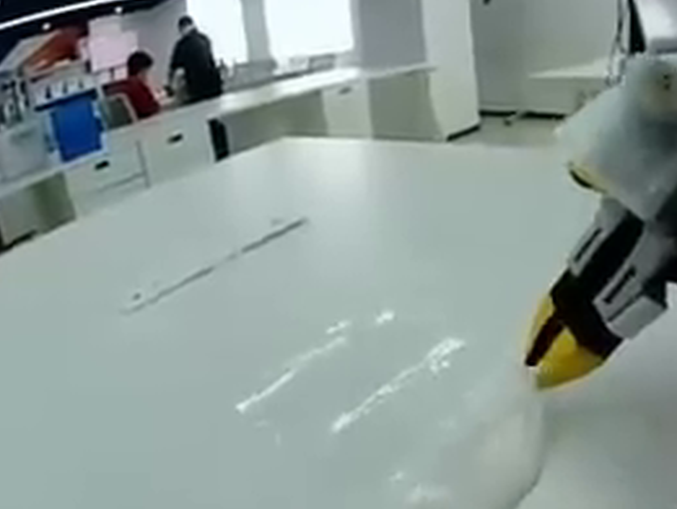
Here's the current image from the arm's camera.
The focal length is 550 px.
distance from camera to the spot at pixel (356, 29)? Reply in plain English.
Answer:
I'd estimate 4659 millimeters.
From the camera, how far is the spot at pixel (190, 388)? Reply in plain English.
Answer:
Somewhere near 447 millimeters.
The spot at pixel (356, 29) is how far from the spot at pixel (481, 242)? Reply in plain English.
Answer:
About 4506 millimeters, straight-line.
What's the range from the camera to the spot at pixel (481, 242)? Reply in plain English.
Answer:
About 607 millimeters.
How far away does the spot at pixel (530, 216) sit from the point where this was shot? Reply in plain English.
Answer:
About 655 millimeters from the camera.
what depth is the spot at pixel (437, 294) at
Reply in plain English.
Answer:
It's 513 millimeters away.
